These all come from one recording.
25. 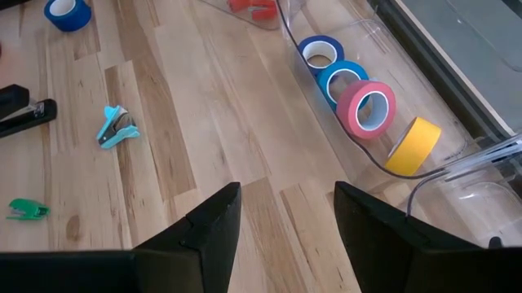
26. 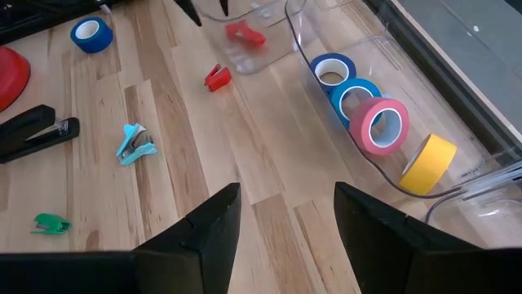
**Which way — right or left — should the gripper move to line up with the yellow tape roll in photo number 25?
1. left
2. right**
2.

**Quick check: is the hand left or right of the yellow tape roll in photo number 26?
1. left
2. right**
1.

